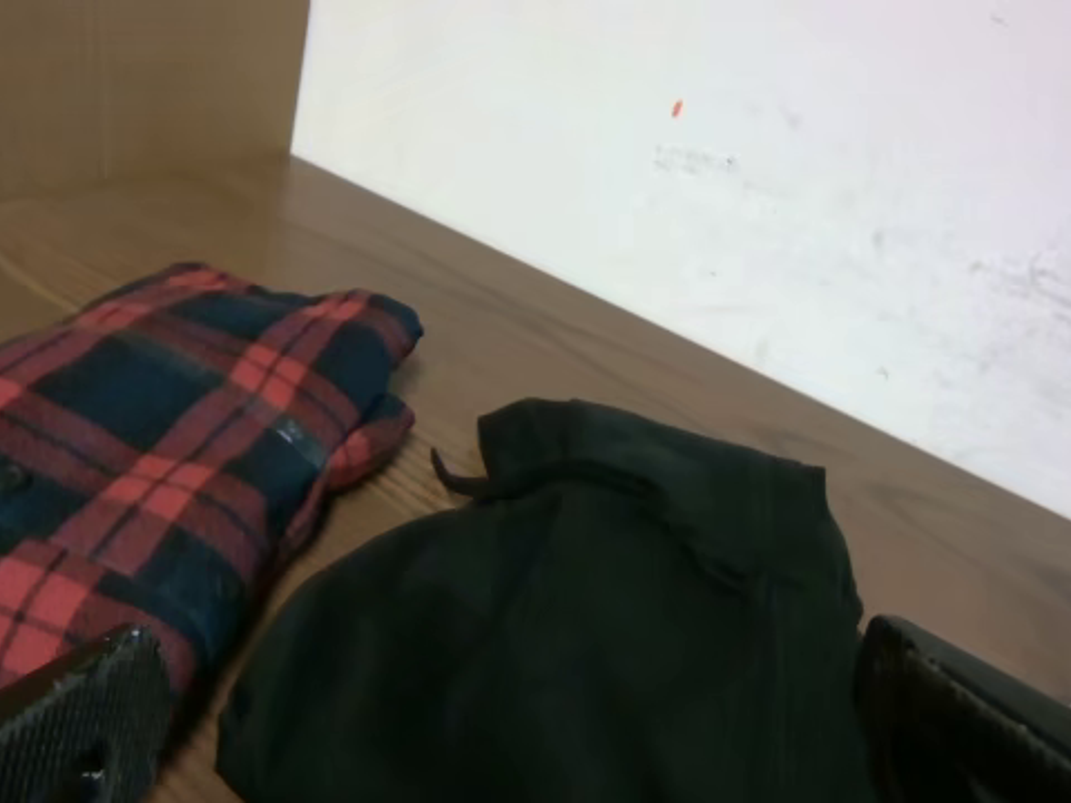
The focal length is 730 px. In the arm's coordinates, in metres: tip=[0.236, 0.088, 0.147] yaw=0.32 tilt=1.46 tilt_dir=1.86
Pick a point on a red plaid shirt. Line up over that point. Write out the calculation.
Red plaid shirt: at (68, 491)
Spot straight below the gripper: below the image
Gap right in the image ≈ -0.112 m
Gap up in the image ≈ 0.122 m
Image right, in the arm's axes = (cos(yaw), sin(yaw)) = (cos(0.32), sin(0.32)) = (0.949, 0.315)
Image up, in the arm's axes = (-sin(yaw), cos(yaw)) = (-0.315, 0.949)
Move = gap right × image right + gap up × image up = -0.112 × (0.949, 0.315) + 0.122 × (-0.315, 0.949) = (-0.145, 0.080) m
Goal = tip + move = (0.236, 0.088) + (-0.145, 0.080) = (0.091, 0.168) m
Length of the move = √((-0.145)² + 0.080²) = 0.166 m
Lined up before the move (within 0.02 m)? 0.166 ≥ 0.02, so no
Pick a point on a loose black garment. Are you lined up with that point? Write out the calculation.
Loose black garment: at (558, 603)
Spot straight below the gripper: below the image
Gap right in the image ≈ 0.058 m
Gap up in the image ≈ 0.119 m
Image right, in the arm's axes = (cos(yaw), sin(yaw)) = (cos(0.32), sin(0.32)) = (0.949, 0.315)
Image up, in the arm's axes = (-sin(yaw), cos(yaw)) = (-0.315, 0.949)
Move = gap right × image right + gap up × image up = 0.058 × (0.949, 0.315) + 0.119 × (-0.315, 0.949) = (0.018, 0.131) m
Goal = tip + move = (0.236, 0.088) + (0.018, 0.131) = (0.254, 0.219) m
Length of the move = √(0.018² + 0.131²) = 0.132 m
Lined up (within 0.02 m)? 0.132 ≥ 0.02, so no
